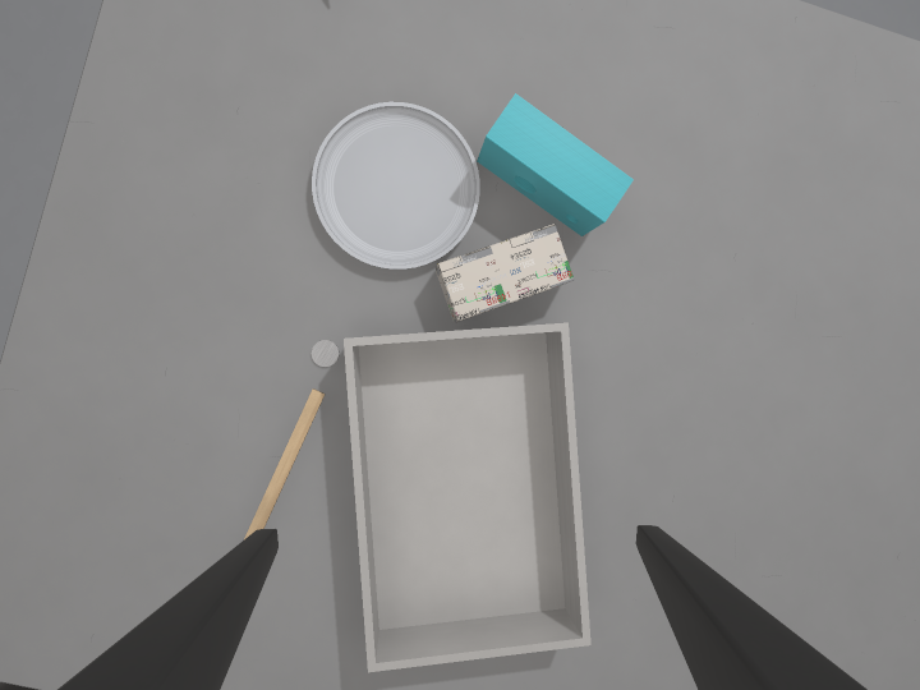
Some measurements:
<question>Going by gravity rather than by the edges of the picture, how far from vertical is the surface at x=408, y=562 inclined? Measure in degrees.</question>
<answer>90</answer>
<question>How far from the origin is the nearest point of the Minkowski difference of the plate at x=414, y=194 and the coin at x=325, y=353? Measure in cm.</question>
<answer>6.9</answer>
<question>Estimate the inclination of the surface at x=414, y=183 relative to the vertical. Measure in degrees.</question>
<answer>90</answer>
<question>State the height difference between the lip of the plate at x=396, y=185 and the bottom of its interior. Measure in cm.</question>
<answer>1.0</answer>
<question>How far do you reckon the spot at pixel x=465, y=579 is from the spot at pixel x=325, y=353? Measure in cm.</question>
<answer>21.9</answer>
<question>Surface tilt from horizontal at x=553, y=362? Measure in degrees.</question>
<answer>89</answer>
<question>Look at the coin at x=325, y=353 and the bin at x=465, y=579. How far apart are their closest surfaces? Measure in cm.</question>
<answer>1.0</answer>
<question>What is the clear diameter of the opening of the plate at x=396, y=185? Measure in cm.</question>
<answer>12.8</answer>
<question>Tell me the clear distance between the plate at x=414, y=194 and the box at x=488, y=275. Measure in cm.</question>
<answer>0.6</answer>
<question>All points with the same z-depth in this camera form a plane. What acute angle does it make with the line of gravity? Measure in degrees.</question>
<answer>85</answer>
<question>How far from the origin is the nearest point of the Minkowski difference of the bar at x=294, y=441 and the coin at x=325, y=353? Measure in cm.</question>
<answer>1.9</answer>
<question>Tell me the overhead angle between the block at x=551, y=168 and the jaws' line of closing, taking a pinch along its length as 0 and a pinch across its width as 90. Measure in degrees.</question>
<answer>35</answer>
